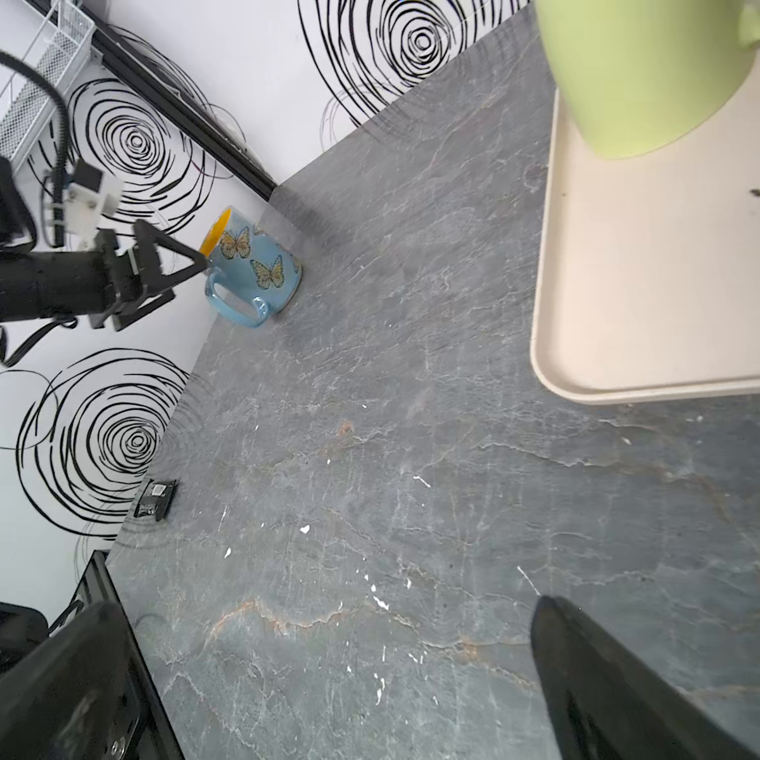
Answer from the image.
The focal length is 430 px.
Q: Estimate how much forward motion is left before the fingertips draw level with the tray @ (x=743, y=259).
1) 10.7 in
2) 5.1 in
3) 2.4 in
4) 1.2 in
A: 2)
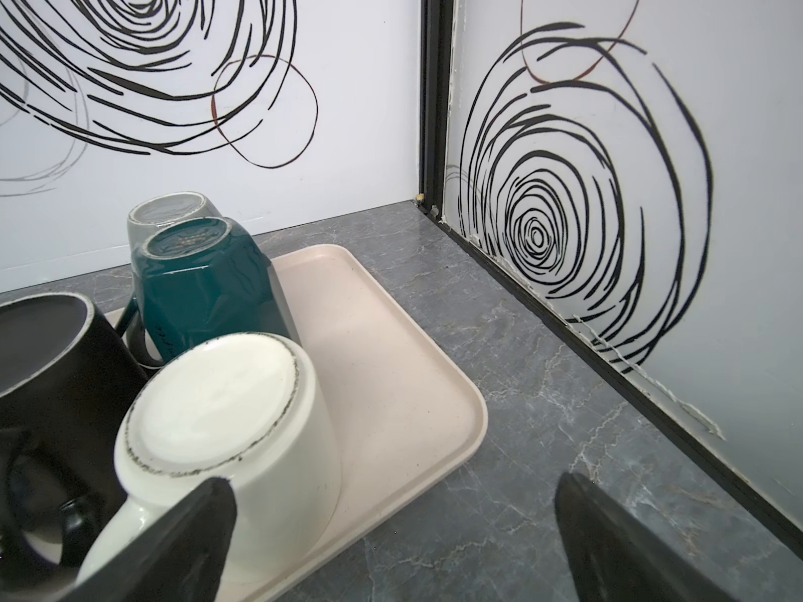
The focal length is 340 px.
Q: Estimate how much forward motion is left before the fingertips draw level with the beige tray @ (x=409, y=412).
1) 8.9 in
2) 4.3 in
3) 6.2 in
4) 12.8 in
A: 2)
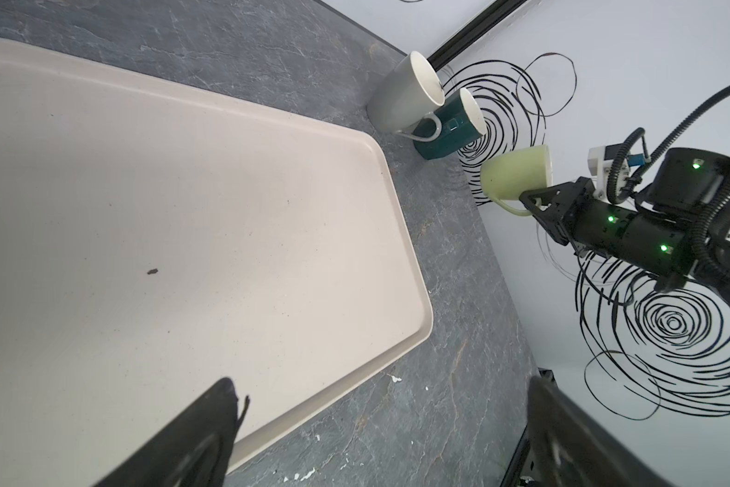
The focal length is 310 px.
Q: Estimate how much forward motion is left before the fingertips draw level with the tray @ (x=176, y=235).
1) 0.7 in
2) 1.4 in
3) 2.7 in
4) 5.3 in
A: 4)
